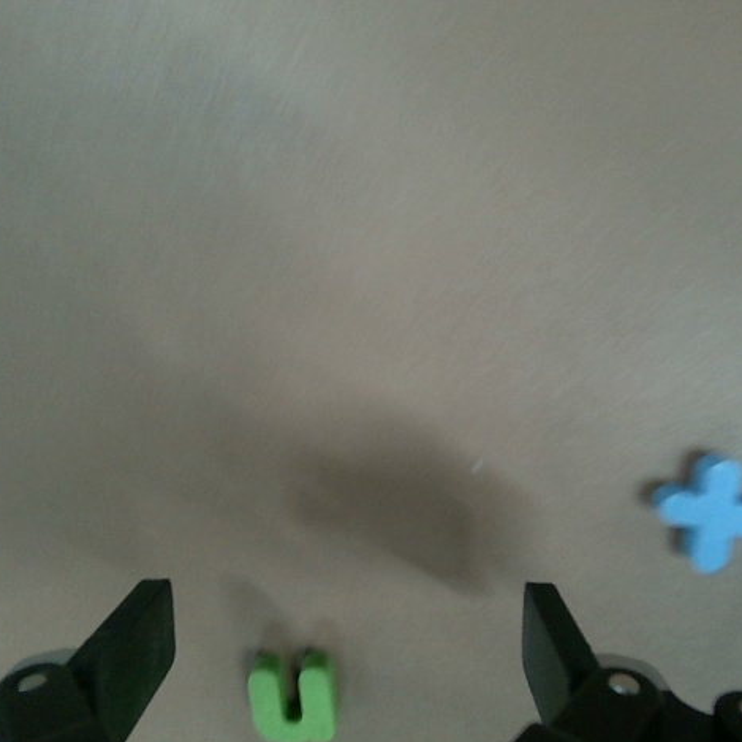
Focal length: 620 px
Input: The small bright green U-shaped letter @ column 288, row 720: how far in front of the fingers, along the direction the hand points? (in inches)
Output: 0.2 in.
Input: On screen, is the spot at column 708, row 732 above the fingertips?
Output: No.
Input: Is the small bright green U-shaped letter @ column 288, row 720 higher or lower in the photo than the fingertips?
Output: Lower.
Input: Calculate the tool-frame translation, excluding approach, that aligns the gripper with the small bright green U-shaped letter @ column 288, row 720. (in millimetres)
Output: Left by 17 mm; down by 33 mm.
